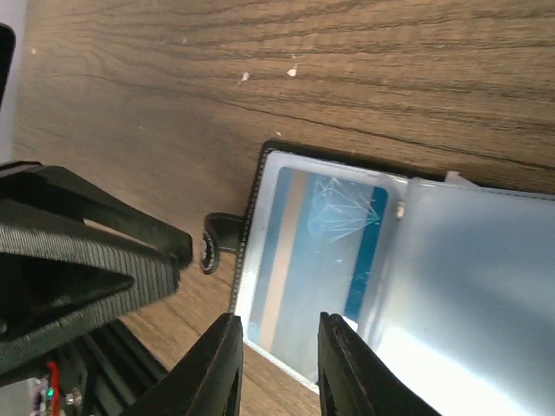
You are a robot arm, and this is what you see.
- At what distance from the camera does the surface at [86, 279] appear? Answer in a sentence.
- The depth is 5.7 inches.
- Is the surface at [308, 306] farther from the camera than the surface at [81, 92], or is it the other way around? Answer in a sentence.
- The surface at [81, 92] is deeper.
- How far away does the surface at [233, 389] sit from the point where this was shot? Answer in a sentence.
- The depth is 3.5 inches.
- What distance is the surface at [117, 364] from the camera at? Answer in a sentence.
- It's about 11.2 inches away.
